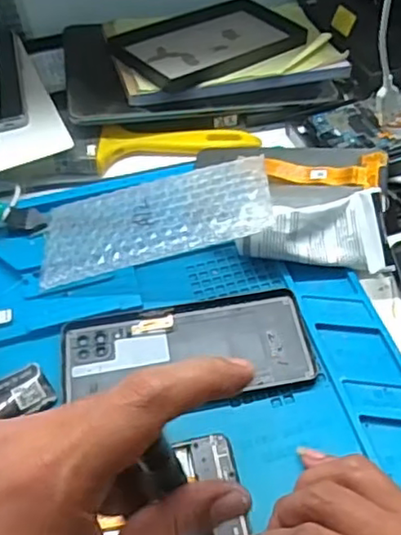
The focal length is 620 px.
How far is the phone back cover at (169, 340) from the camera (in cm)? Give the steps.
Endpoints: (62, 374), (305, 333)
Real size ≈ 16.5 cm
Size in pixels = √((305 − 62)² + (374 − 333)²) = 246 px
Distance from the camera = focal length × real size / size in pixels = 620 × 16.5 / 246 = 41.6 cm
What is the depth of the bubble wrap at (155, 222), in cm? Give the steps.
Endpoints: (43, 250), (269, 190)
Real size ≈ 17.4 cm
Size in pixels = √((269 − 43)² + (250 − 190)²) = 234 px
Distance from the camera = focal length × real size / size in pixels = 620 × 17.4 / 234 = 46.1 cm
